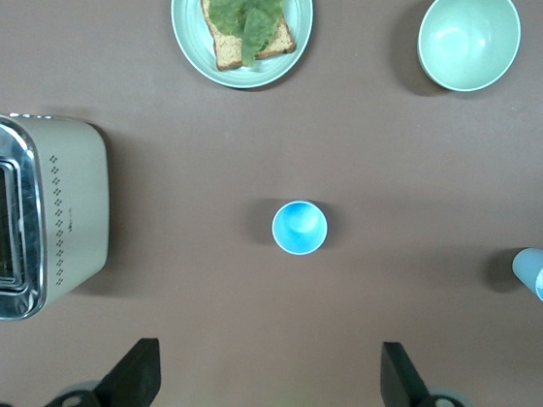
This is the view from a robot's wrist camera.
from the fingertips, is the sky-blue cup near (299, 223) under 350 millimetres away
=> No.
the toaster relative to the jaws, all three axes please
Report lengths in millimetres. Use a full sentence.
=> Getting the fingertips onto the toaster requires moving 284 millimetres to the left, 91 millimetres up and 283 millimetres forward.
